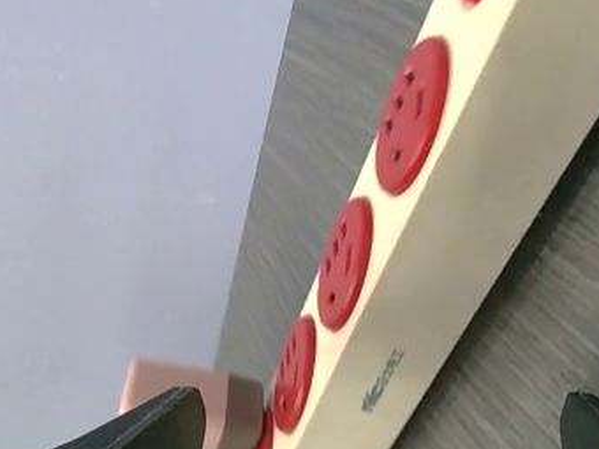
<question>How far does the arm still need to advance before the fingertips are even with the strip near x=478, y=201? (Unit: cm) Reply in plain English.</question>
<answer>Along the tool axis, the strip near x=478, y=201 sits beyond the tool tip by 3.5 centimeters.</answer>
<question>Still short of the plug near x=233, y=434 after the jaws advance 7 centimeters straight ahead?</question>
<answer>No</answer>
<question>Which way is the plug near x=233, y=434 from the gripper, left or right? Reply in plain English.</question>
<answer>With the gripper as reference, the plug near x=233, y=434 sits to the left.</answer>
